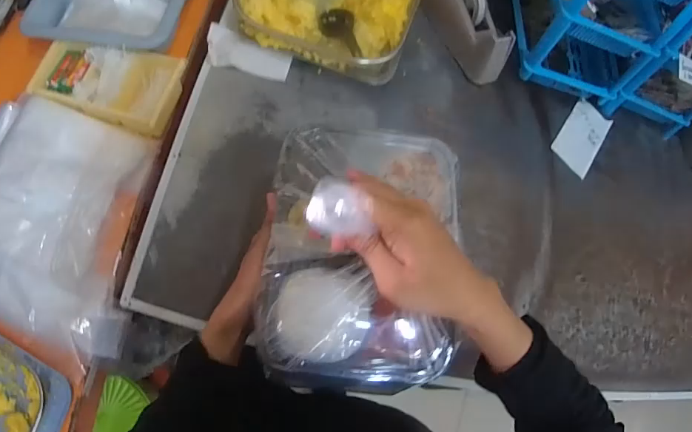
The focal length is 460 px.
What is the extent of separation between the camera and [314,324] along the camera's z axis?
0.37 meters

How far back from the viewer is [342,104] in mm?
671

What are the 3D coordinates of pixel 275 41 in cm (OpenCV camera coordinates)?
(-10.1, -26.4, 65.3)

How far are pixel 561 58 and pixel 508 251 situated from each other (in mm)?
370

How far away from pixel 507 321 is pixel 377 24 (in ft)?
1.69

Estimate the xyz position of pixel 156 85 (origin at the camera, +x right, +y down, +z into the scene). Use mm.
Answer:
(-271, -188, 600)

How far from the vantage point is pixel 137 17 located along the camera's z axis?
60.0 cm

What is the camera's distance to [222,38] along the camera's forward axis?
0.65 meters

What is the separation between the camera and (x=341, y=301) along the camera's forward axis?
379 mm

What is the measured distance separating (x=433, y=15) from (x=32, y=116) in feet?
2.19

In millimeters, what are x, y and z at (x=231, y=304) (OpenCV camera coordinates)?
(-105, 85, 417)

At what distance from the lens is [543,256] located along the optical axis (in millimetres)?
643

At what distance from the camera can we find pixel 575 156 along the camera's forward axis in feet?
2.28

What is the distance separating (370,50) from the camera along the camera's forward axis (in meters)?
0.65

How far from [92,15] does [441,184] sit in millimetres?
583

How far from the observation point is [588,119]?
2.377 ft

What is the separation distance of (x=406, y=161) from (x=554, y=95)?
0.46 metres
